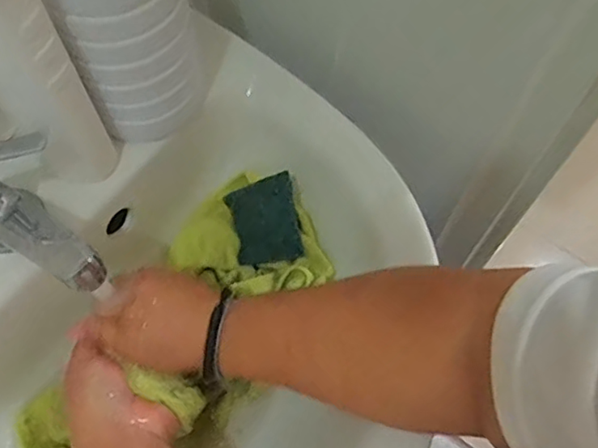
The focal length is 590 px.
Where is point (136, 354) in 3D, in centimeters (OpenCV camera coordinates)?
(-10.8, 8.7, 38.3)

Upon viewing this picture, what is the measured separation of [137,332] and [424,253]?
20.9 cm

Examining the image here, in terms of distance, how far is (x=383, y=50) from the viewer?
488 mm

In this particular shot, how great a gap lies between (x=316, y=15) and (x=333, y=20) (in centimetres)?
1.6

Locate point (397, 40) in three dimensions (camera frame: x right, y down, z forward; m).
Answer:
(0.075, -0.141, 0.475)

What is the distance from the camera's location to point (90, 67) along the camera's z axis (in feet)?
1.261

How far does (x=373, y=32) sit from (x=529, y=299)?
0.921 feet

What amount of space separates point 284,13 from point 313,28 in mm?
30

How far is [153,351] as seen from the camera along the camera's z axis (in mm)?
382

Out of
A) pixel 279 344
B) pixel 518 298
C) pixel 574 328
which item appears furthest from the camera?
pixel 279 344

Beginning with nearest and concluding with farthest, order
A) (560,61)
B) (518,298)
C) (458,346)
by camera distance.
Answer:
1. (518,298)
2. (458,346)
3. (560,61)

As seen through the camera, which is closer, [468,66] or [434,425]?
[434,425]

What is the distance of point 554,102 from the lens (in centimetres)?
46.5

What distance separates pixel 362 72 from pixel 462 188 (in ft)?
0.461

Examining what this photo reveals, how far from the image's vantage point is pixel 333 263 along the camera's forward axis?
0.489 metres

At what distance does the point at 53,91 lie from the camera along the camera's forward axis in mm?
354

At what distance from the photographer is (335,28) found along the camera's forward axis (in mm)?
501

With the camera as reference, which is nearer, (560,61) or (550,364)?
(550,364)

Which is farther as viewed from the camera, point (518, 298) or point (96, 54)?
point (96, 54)

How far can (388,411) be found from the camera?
33.4 centimetres

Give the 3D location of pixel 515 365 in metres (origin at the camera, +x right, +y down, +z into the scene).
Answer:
(0.094, 0.062, 0.262)

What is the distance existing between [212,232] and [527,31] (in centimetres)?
28.3

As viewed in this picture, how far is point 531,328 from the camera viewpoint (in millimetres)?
260
